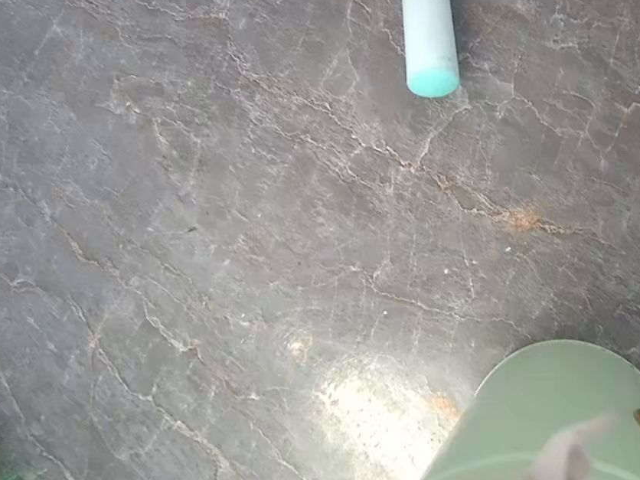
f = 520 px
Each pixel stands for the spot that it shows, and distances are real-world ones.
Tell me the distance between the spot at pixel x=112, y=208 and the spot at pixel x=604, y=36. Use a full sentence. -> The straight-line distance between the spot at pixel x=112, y=208 and the spot at pixel x=604, y=36 is 29.8 cm.
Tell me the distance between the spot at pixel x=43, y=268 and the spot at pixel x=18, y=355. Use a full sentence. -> The straight-line distance between the spot at pixel x=43, y=268 and the spot at pixel x=18, y=355 is 5.4 cm.
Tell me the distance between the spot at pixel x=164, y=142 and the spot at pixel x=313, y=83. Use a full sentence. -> The straight-line distance between the spot at pixel x=164, y=142 and the spot at pixel x=313, y=83 is 10.0 cm.
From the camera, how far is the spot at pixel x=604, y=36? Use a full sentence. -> As far as I can tell, the spot at pixel x=604, y=36 is 22.2 cm from the camera.
